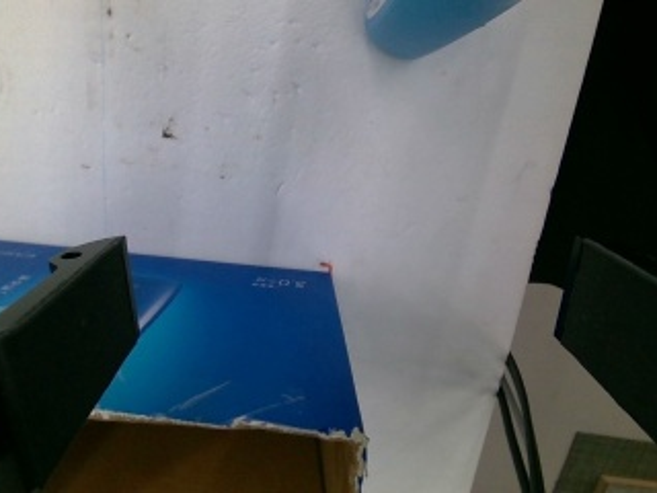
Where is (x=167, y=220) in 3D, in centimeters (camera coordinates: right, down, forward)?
(-10.9, -1.7, 29.5)

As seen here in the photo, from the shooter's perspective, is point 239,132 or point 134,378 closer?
point 134,378

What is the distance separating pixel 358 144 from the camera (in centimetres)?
29.1

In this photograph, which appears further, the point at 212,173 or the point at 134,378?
the point at 212,173

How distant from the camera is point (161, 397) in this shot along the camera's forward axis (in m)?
0.16

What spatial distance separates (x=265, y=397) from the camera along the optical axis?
0.544 feet

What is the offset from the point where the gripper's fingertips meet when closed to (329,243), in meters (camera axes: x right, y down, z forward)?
(-0.004, -0.004, 0.197)

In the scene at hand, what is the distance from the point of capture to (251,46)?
26.9 centimetres

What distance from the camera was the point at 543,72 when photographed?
0.29 metres

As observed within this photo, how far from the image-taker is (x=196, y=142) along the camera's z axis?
28.2 centimetres

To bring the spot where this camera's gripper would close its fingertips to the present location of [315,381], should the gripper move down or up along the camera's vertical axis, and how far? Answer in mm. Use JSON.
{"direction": "down", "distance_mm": 53}

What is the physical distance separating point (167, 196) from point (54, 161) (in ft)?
0.24

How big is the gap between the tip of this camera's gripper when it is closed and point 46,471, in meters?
0.07

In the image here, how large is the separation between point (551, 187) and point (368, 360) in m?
0.18

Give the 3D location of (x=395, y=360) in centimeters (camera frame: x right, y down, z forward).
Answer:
(5.0, 8.6, 34.0)

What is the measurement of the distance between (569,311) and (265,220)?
0.23 metres

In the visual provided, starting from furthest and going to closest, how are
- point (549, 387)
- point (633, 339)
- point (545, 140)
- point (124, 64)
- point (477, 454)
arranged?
1. point (549, 387)
2. point (477, 454)
3. point (545, 140)
4. point (124, 64)
5. point (633, 339)

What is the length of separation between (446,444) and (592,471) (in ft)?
3.83

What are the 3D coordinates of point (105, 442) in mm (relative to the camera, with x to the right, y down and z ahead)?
(-131, 116, 255)

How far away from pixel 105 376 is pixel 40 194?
0.26m

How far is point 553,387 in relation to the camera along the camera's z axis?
1.16 meters

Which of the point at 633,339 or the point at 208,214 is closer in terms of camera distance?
the point at 633,339

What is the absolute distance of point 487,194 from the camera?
1.010 feet

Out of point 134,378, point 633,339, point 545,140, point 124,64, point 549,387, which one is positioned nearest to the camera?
point 633,339

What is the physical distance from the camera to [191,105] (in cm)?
27.6

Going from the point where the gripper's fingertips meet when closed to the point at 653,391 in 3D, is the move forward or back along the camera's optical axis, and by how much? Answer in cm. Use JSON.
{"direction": "back", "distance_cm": 3.4}

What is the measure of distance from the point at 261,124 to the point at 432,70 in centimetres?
11.2
